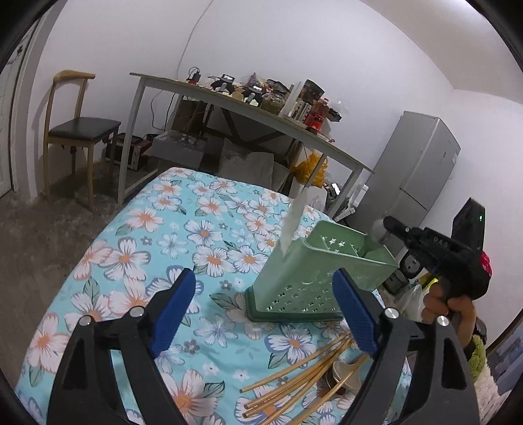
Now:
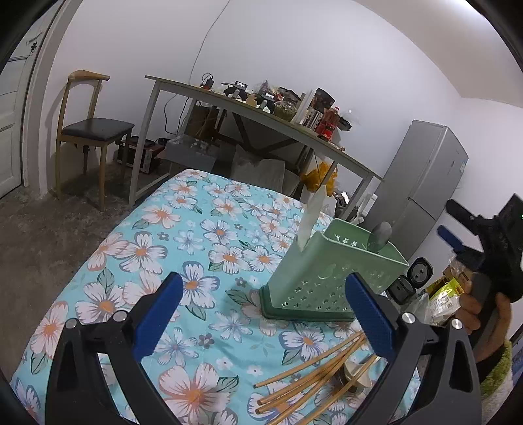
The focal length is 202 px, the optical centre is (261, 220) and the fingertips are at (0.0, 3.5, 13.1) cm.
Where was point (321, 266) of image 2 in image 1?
[304, 272]
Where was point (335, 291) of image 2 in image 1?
[321, 294]
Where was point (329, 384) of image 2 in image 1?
[317, 386]
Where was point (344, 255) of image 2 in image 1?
[329, 261]
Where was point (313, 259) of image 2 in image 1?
[296, 266]
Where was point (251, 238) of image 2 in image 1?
[236, 238]
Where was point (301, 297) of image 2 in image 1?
[286, 301]
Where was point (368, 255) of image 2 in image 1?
[354, 259]
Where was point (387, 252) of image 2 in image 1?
[375, 254]
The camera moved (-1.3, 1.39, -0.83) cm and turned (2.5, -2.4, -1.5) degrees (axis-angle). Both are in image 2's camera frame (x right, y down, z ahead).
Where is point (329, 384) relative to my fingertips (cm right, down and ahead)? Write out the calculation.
Same point in image 1: (317, 386)
Lens distortion: too large to triangulate
Depth ≈ 18.0 cm
Right of the camera ≈ 8.6 cm
Down from the camera ≈ 20.7 cm
Offset = (right, down, depth) - fingertips = (8.6, 20.7, 18.0) - (0.0, 3.5, 13.1) = (8.6, 17.2, 4.9) cm
Between the fingers? no
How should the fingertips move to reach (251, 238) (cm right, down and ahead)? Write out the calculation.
Same point in image 1: (236, 238)
Lens distortion: small
With the camera's turn undone = (236, 238) rotated by (-2.5, 2.4, 1.5) degrees = (244, 246)
Shift in y = 246 - 238 = 8 px, too small to triangulate
Depth ≈ 38.3 cm
Right of the camera = (x - centre x) * depth / focal length = (251 - 261) * 38.3 / 202 = -1.9 cm
Down from the camera = (y - centre y) * depth / focal length = (238 - 220) * 38.3 / 202 = 3.4 cm
Offset = (right, down, depth) - fingertips = (-1.9, 3.4, 38.3) - (0.0, 3.5, 13.1) = (-1.9, -0.1, 25.2) cm
Between the fingers? no
